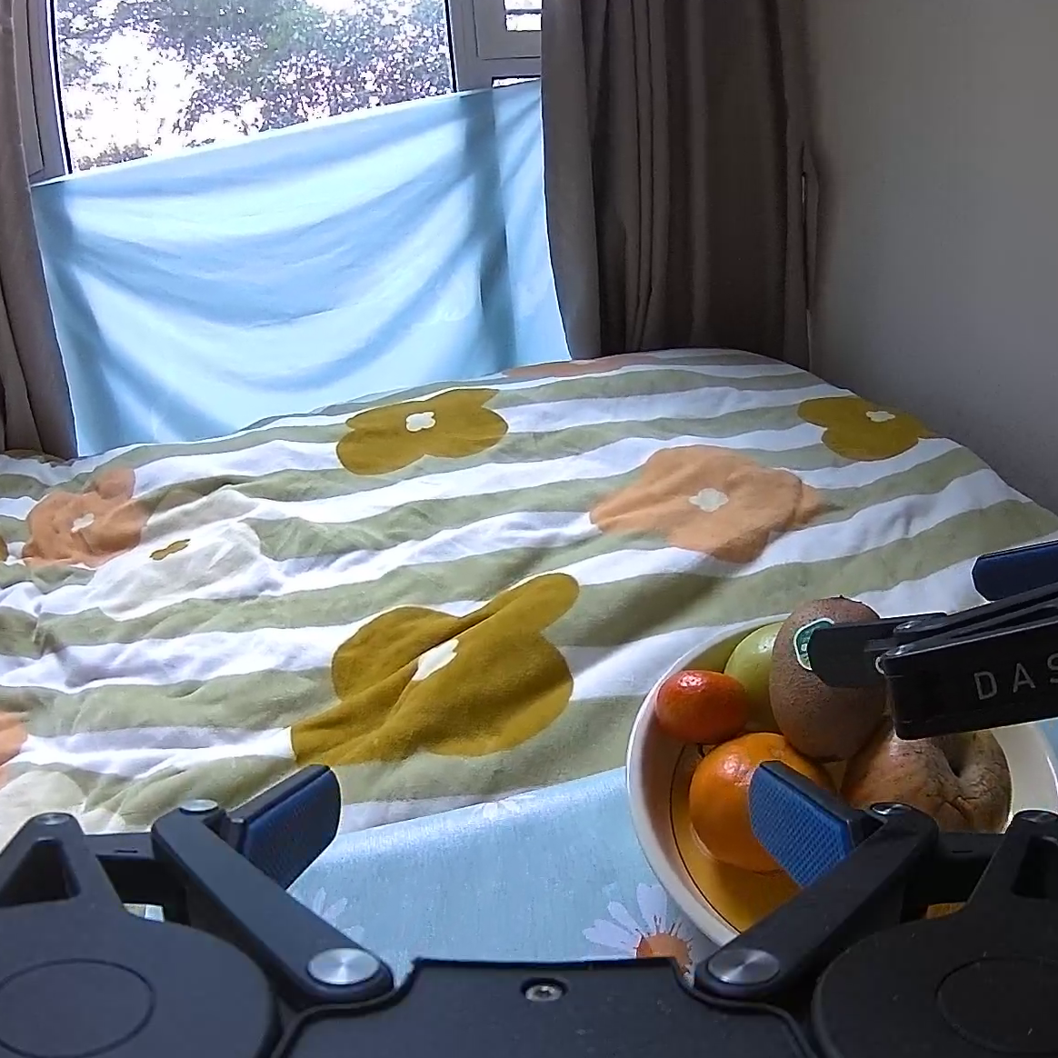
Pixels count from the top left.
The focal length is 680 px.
To reach the small red fruit @ 698,703, the light blue daisy-print cloth @ 532,876 would have to move horizontally in the image, toward the right.
Vertical direction of the light blue daisy-print cloth @ 532,876 from the small red fruit @ 698,703 in the frame: down
